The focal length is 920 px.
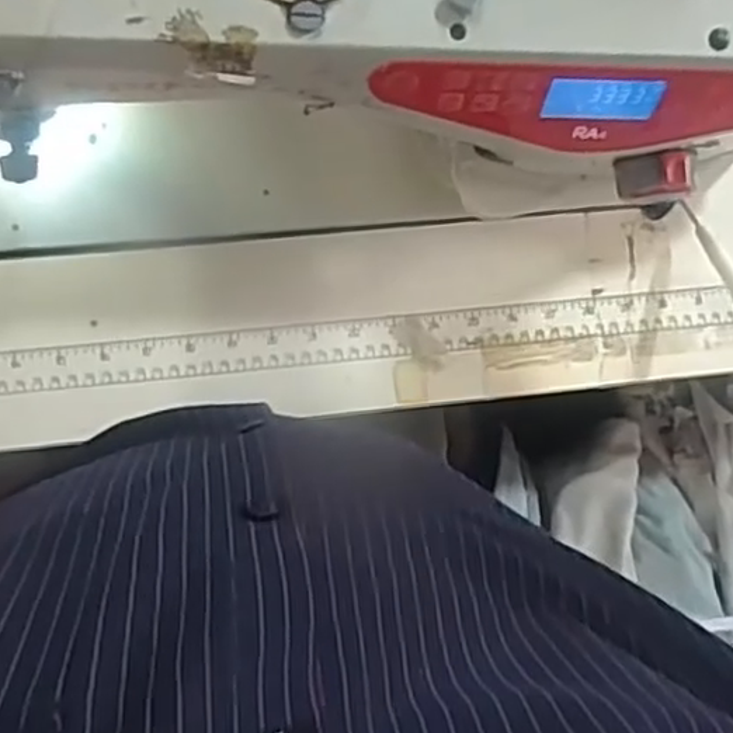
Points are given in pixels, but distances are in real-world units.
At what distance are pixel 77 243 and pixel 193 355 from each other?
9.7cm

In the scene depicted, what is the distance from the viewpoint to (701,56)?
1.207 feet

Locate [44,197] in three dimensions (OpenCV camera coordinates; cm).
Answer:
(-19.1, -10.3, 54.8)

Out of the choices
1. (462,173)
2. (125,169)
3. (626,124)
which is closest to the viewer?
(626,124)

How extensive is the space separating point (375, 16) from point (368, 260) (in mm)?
227

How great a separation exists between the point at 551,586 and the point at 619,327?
31.9 centimetres

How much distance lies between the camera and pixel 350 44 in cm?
35.2

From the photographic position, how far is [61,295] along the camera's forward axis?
0.55 meters

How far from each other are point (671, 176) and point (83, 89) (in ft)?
0.93

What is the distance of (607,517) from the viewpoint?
0.78 m

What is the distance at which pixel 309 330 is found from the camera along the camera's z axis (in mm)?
569

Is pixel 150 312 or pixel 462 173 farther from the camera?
pixel 150 312

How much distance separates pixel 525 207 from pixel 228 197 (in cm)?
19.0

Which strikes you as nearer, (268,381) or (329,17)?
(329,17)

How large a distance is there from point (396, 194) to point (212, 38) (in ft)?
0.75

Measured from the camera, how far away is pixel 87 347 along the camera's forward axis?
1.827 ft

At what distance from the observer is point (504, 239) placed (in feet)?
1.89

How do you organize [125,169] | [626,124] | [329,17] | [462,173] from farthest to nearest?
[125,169] > [462,173] > [626,124] > [329,17]

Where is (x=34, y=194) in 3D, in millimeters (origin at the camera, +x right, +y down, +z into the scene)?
(-196, -104, 546)

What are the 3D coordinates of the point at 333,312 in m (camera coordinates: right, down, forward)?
(-0.020, -0.035, 0.568)

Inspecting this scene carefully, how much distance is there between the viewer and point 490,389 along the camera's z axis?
0.58 meters

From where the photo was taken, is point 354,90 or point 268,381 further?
point 268,381

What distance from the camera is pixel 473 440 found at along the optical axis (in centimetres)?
85.0
